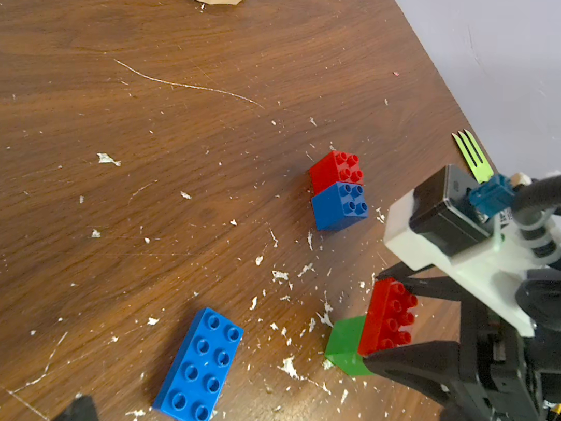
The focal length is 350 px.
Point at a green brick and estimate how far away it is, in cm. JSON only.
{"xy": [346, 334], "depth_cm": 28.9}
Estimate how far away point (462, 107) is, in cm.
65.9
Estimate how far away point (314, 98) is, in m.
0.41
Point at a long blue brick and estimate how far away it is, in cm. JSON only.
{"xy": [204, 358], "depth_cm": 22.3}
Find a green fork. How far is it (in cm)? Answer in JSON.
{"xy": [467, 142], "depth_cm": 59.3}
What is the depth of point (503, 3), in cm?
56.8
